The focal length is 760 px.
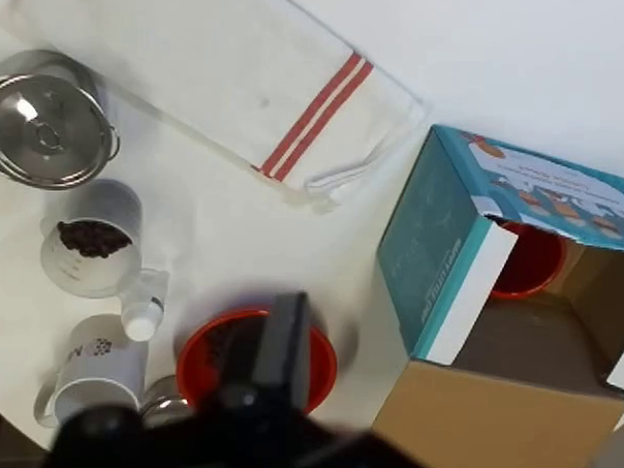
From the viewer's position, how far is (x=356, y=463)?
9.3 centimetres

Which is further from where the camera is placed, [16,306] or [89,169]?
[16,306]

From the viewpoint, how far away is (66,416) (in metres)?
0.754

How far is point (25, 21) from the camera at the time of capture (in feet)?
2.119

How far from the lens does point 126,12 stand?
25.38 inches

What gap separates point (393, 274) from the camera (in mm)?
740

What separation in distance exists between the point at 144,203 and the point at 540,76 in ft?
1.298

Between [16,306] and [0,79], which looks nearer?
[0,79]

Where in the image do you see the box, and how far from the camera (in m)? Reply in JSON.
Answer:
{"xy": [431, 255], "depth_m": 0.660}

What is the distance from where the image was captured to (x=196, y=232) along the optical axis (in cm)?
76.3

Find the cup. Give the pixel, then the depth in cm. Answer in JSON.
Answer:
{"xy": [532, 261], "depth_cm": 76.2}

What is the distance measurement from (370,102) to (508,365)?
276 mm

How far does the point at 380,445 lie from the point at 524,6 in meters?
0.636

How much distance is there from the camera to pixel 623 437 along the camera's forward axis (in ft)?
6.308

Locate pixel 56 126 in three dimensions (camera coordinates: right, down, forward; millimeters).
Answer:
(-207, -88, 638)

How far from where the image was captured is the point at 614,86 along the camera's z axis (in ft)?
2.334

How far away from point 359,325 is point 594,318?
9.96 inches

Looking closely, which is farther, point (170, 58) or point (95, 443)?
point (170, 58)

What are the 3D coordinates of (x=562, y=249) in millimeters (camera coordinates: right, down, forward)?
(248, 15, 734)
